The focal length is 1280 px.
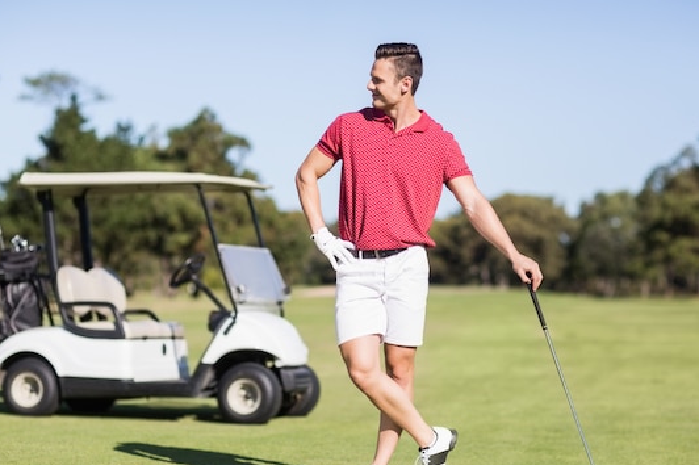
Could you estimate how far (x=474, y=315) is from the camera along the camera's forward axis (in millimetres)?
42643

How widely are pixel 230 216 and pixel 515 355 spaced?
178ft

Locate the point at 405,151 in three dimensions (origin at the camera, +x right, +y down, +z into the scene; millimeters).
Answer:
(264, -383, 6080)

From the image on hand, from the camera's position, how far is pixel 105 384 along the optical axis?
35.0 ft

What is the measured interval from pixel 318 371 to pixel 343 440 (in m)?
8.94

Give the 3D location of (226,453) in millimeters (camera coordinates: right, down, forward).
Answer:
(-784, 1413, 8190)

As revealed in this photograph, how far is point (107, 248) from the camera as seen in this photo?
55.2 metres

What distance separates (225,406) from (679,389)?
6.52 meters

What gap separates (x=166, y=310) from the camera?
44489 mm

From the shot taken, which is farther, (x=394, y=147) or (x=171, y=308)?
(x=171, y=308)

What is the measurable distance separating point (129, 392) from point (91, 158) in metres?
42.4

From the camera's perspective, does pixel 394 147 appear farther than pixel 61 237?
No

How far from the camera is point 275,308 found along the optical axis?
11.5 meters

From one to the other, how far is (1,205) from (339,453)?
4333 centimetres

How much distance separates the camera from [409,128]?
6159 millimetres

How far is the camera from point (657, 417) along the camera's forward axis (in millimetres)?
11666

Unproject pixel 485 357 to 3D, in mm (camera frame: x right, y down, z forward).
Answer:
(2250, 2076, 21206)

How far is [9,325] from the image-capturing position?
1111 cm

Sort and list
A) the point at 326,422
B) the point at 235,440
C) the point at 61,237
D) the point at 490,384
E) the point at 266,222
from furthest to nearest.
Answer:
the point at 266,222 → the point at 61,237 → the point at 490,384 → the point at 326,422 → the point at 235,440

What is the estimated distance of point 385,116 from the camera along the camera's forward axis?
6.17 metres

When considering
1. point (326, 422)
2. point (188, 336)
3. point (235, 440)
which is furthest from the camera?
point (188, 336)

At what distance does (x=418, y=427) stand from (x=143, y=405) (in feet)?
23.6

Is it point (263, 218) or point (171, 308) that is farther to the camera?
point (263, 218)
